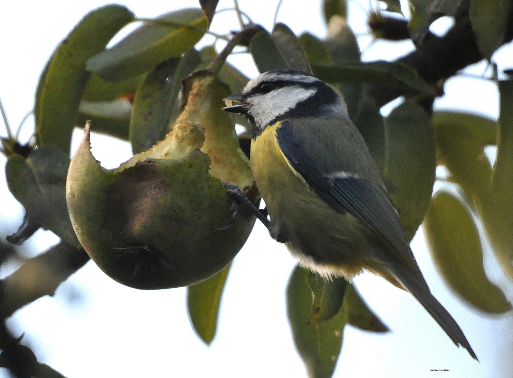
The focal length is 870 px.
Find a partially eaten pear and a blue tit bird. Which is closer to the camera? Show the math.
Partially eaten pear: at (166, 199), depth ≈ 27.1 cm
Blue tit bird: at (326, 187), depth ≈ 32.9 cm
Compare the depths: 27.1 < 32.9
Answer: partially eaten pear
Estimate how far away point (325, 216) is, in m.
0.328
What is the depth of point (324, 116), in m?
0.357
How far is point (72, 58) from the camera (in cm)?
34.7
